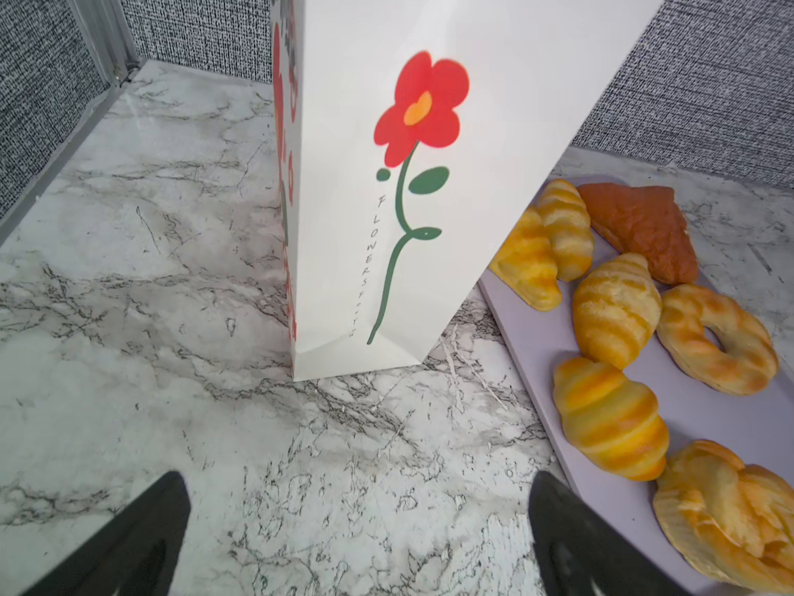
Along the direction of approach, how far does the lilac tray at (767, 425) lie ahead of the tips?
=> I'd say 0.166 m.
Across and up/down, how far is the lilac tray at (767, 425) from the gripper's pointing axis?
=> You'd move 0.379 m to the right and 0.156 m down.
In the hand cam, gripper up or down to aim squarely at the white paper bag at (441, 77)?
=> Camera frame says up.
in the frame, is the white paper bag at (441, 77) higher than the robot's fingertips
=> Yes.
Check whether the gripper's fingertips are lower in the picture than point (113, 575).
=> No.
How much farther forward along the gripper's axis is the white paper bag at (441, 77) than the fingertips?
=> Approx. 0.066 m.
